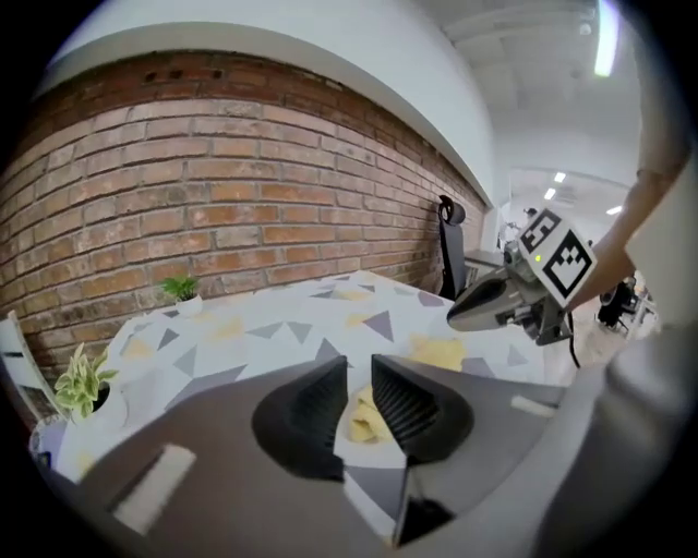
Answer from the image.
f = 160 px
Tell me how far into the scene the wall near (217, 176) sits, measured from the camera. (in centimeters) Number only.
29.2

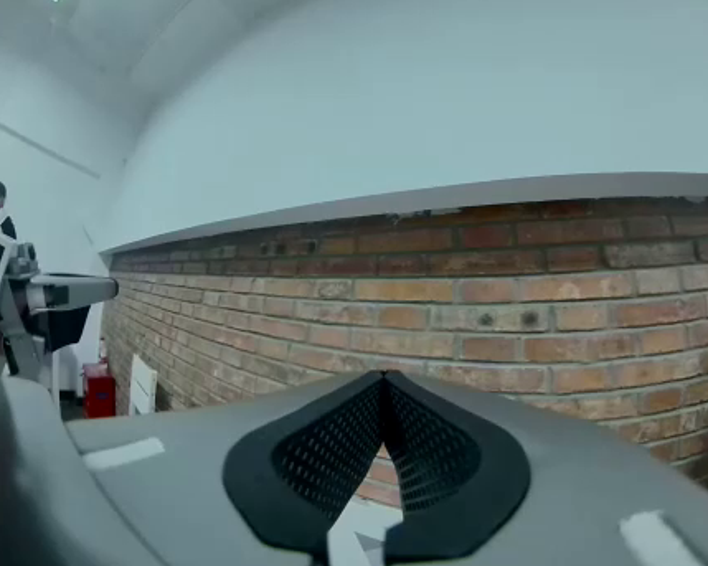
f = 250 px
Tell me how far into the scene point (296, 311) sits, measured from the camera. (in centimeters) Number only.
67.5

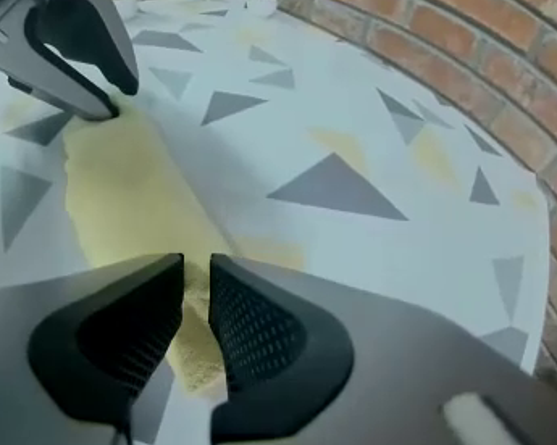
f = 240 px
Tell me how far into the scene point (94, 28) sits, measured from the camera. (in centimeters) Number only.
9.6

